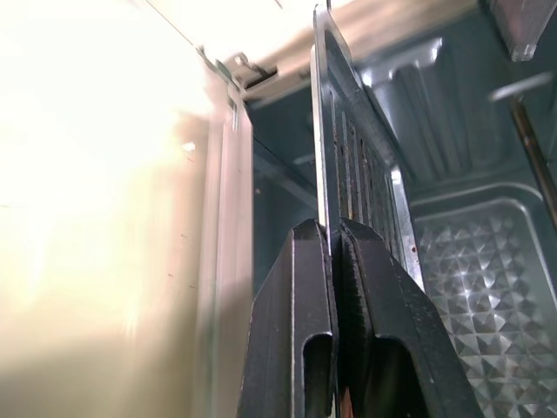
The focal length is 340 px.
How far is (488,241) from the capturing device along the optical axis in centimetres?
30.4

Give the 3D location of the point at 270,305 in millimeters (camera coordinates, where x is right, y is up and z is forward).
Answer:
(-1, -18, 66)

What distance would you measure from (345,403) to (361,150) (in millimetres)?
143

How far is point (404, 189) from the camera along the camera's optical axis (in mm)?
288

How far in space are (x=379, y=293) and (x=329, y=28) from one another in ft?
0.438

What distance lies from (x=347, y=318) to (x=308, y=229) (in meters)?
0.024

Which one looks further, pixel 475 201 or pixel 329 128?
pixel 475 201

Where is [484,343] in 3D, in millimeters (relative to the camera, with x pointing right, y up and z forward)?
(170, -109, 276)

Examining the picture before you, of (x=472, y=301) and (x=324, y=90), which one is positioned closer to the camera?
(x=324, y=90)

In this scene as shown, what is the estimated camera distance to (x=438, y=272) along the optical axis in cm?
31.1

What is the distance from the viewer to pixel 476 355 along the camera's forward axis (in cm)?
27.6

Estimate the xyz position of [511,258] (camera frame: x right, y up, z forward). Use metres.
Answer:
(0.201, -0.041, 0.290)

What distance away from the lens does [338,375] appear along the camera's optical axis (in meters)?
0.070

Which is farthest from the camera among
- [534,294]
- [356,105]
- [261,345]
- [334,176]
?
[534,294]

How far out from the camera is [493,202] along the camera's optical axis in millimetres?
303

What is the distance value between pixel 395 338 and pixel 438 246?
293mm

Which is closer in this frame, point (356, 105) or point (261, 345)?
point (261, 345)

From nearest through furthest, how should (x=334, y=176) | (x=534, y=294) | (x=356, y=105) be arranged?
1. (x=334, y=176)
2. (x=356, y=105)
3. (x=534, y=294)

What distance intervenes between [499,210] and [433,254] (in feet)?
0.220

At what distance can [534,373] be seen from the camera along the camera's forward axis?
0.260m

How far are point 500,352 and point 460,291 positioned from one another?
5.3cm

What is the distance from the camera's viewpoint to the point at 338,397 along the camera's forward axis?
0.069m

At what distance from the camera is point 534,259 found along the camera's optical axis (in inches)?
10.85
